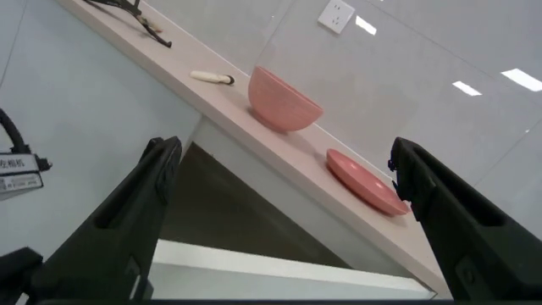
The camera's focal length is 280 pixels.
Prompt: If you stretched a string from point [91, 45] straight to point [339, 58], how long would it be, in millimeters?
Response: Approximately 636 mm.

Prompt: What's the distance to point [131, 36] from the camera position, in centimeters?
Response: Approximately 44.3 cm.

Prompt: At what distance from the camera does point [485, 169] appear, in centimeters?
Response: Approximately 74.5 cm.

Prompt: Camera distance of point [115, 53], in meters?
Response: Approximately 0.423 m.

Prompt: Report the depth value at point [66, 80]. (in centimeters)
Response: Approximately 47.0 cm.

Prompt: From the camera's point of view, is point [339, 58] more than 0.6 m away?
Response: Yes.

